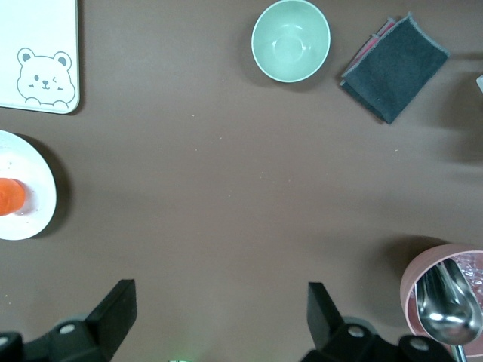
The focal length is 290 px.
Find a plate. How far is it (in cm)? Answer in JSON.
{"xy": [23, 164], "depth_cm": 58.7}
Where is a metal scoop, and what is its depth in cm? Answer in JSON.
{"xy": [450, 316], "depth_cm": 49.9}
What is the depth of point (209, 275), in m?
0.609
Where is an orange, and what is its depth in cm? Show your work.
Position in the image: (12, 192)
Edge pixels: (12, 179), (12, 212)
Span in the image = 212 - 179 = 33 px
Physical span ~ 6.7 cm
Depth = focal length * physical span / span in the image = 290 * 6.7 / 33 = 58.9 cm
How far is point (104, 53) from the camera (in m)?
0.531
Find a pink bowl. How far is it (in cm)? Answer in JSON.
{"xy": [436, 254], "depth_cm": 48.1}
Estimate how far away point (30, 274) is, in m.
0.650
